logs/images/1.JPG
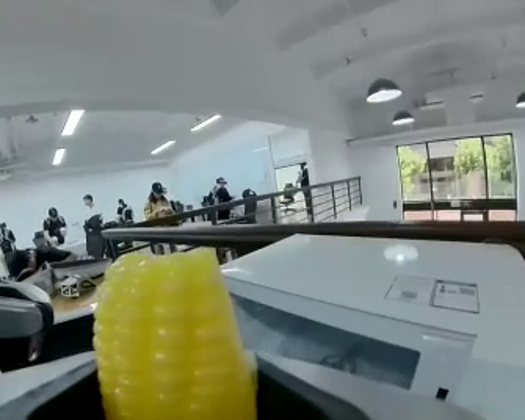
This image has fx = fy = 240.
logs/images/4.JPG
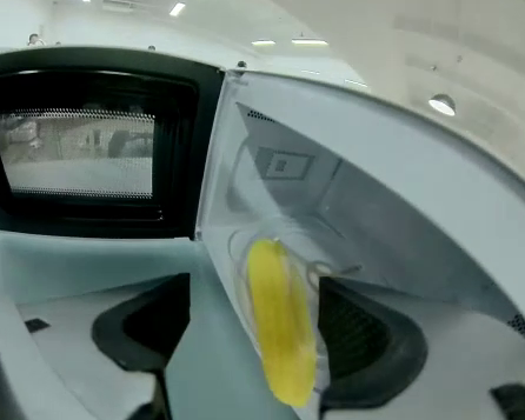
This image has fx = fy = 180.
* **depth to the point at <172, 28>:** 2.87 meters
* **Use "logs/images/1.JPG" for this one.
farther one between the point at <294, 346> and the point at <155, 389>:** the point at <294, 346>
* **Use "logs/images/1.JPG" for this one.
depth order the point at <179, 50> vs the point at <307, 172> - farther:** the point at <307, 172>
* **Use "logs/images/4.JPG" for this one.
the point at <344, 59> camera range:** 2.18 meters
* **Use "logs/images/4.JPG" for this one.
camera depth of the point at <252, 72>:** 0.13 meters
